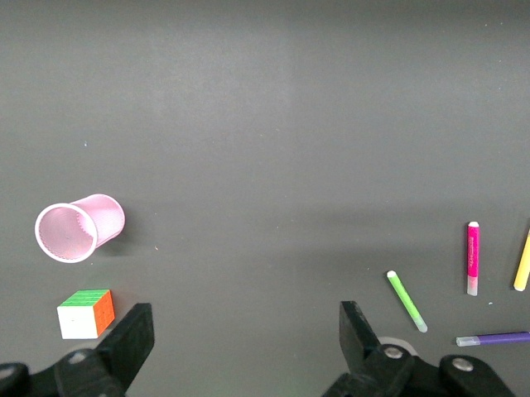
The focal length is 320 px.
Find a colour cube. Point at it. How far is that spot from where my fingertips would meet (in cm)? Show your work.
Where the fingertips would meet: pixel (247, 323), depth ≈ 16.4 cm
Colour cube: pixel (85, 313), depth ≈ 52.5 cm
Ahead = object depth − fingertip depth = 52.5 − 16.4 = 36.1 cm
Right of the fingertips ≈ -29.0 cm
Down from the fingertips ≈ 12.3 cm
Distance = √(ahead² + right² + down²) = √(36.1² + (-29.0)² + 12.3²) = 47.9 cm
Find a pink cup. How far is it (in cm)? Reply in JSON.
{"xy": [79, 229], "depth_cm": 53.5}
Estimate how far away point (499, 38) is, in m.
0.477
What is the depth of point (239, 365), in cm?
60.9
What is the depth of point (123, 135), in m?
0.523
